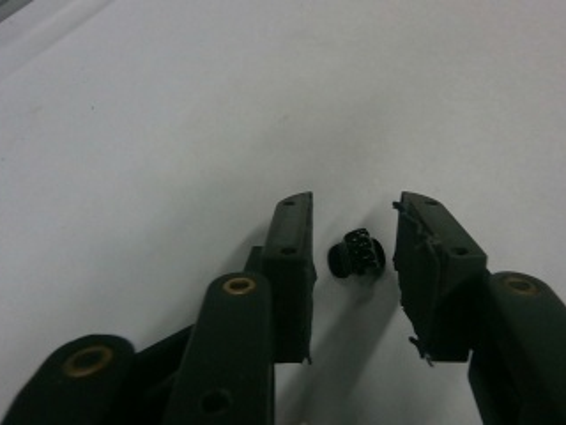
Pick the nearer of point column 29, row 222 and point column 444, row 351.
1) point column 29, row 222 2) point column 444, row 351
2) point column 444, row 351
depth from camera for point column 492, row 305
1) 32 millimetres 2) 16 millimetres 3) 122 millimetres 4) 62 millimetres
4) 62 millimetres
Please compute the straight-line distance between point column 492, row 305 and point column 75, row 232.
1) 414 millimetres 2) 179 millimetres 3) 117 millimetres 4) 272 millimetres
3) 117 millimetres
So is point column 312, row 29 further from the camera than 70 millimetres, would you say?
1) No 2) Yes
2) Yes
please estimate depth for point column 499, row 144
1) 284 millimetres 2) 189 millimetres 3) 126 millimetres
3) 126 millimetres
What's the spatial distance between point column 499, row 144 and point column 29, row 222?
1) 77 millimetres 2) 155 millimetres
2) 155 millimetres
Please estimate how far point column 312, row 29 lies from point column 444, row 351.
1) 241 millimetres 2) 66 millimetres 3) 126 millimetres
3) 126 millimetres
